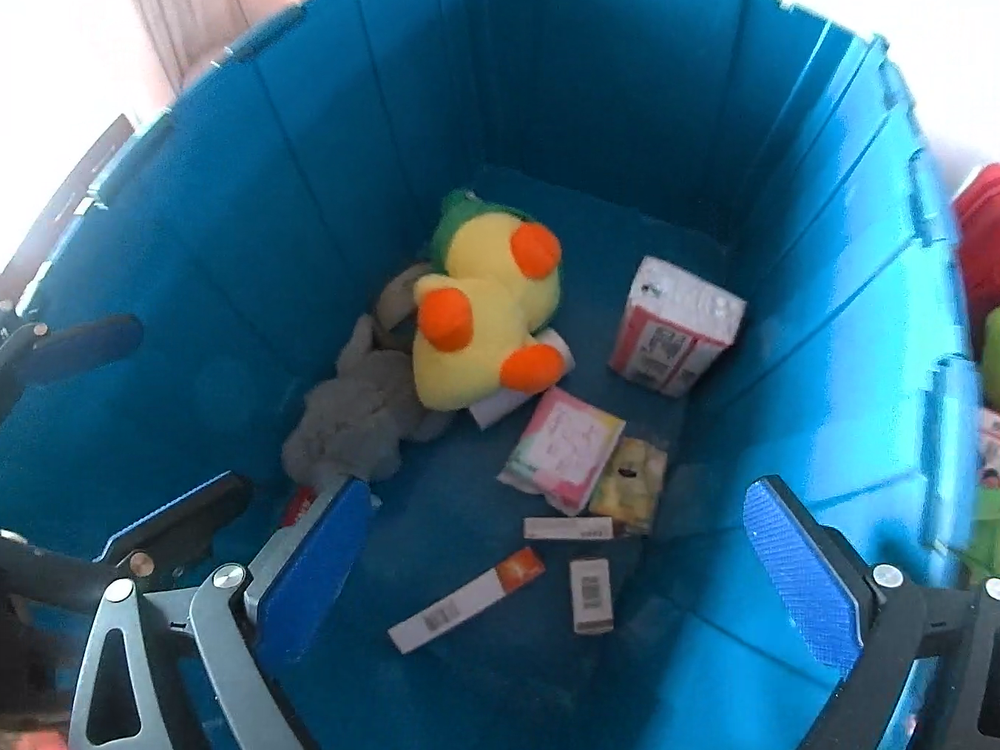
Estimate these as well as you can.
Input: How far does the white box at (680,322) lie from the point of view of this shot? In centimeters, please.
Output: 31.0 cm.
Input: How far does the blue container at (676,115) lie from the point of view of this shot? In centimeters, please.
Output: 37.6 cm.
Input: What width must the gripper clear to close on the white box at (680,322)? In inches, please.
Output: 3.0 in.
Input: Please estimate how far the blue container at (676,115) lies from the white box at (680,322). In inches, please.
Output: 8.2 in.
